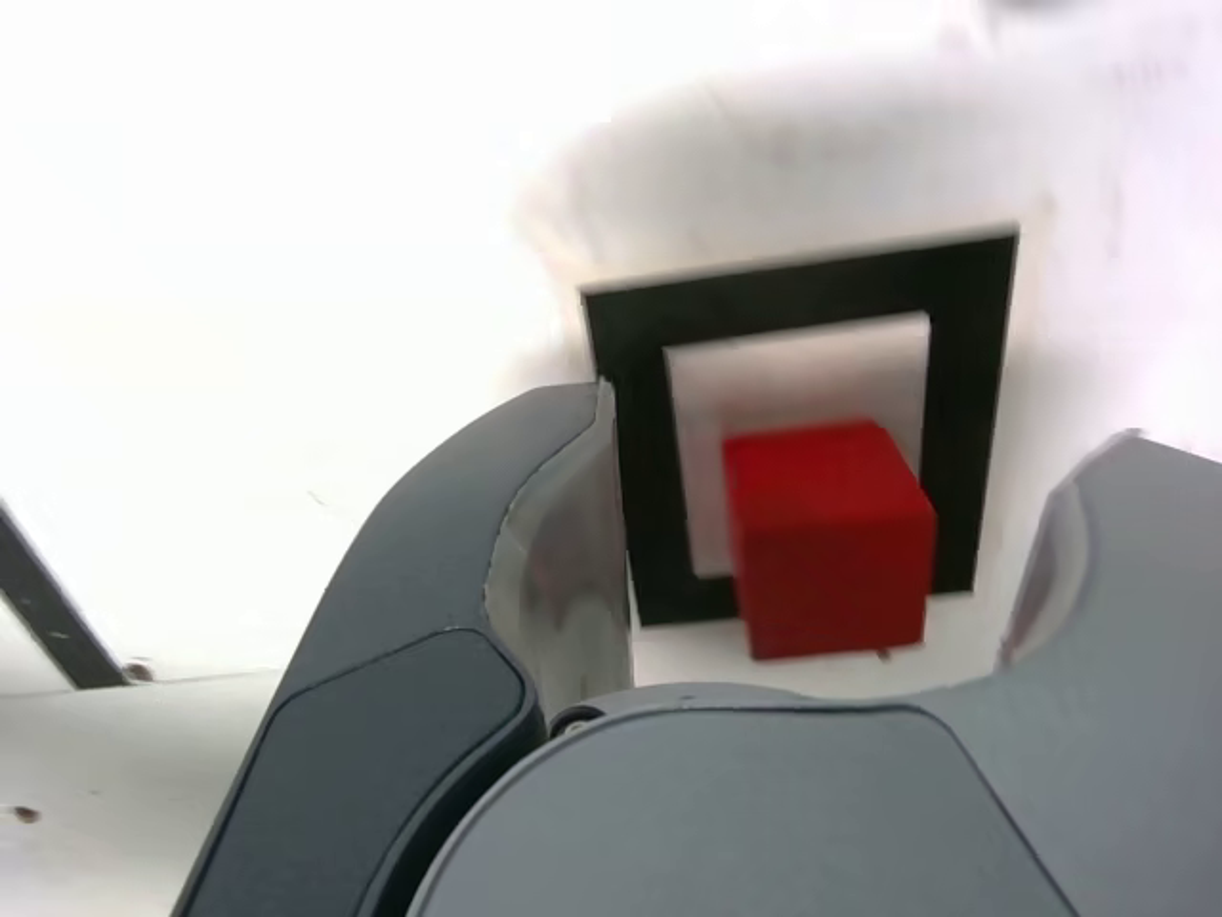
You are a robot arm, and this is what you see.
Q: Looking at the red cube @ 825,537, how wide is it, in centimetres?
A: approximately 4.3 cm
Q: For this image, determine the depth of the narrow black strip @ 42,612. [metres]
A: approximately 0.225 m
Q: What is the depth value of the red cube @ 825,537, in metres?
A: approximately 0.158 m
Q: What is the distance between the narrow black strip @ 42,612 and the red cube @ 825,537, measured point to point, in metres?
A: approximately 0.230 m
